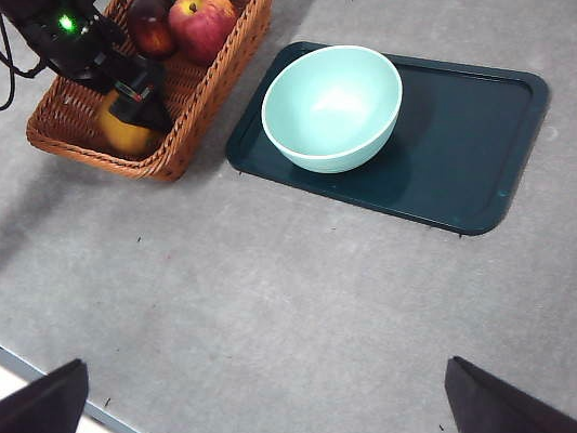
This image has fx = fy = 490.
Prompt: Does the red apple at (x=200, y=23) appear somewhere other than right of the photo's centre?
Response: yes

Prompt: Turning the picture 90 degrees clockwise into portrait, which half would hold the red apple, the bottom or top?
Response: top

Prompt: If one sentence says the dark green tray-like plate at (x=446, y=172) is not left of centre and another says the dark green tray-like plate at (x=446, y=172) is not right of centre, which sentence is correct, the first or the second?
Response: the first

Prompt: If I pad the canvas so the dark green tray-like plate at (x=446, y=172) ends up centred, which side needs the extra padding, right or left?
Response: right

